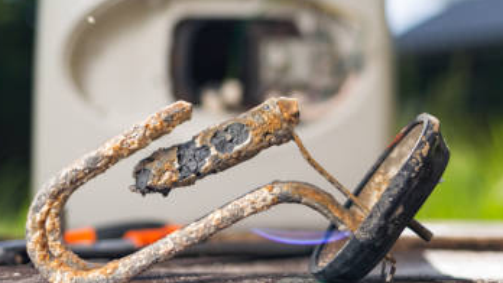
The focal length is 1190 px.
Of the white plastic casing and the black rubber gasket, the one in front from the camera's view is the black rubber gasket.
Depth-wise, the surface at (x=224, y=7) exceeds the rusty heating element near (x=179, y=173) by 0.44 meters.
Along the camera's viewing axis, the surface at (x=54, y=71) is 0.98 meters out.
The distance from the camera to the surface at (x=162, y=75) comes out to 1.01 meters.
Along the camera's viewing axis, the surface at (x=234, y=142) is 0.60 meters out.
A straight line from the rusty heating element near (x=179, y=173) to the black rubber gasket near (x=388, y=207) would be 0.11 meters long.
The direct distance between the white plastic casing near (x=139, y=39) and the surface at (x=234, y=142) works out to 0.44 meters.
